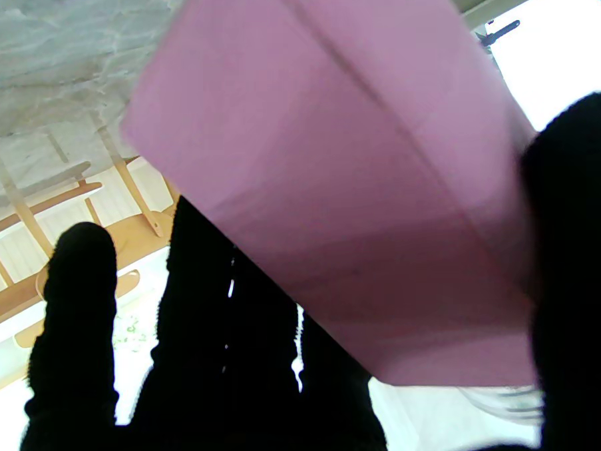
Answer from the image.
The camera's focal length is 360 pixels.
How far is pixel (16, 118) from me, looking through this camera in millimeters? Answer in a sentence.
From where the picture was taken, pixel (16, 118) is about 177 mm away.
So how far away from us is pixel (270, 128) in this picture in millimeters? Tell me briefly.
The depth of pixel (270, 128) is 63 mm.
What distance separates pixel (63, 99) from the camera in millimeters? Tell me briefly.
The scene depth at pixel (63, 99) is 185 mm.
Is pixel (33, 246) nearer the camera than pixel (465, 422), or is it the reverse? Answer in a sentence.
The nearer to the camera, of pixel (33, 246) and pixel (465, 422), is pixel (33, 246).
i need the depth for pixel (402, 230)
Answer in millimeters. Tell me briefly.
The picture puts pixel (402, 230) at a depth of 71 mm.
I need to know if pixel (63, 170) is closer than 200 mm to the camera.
no
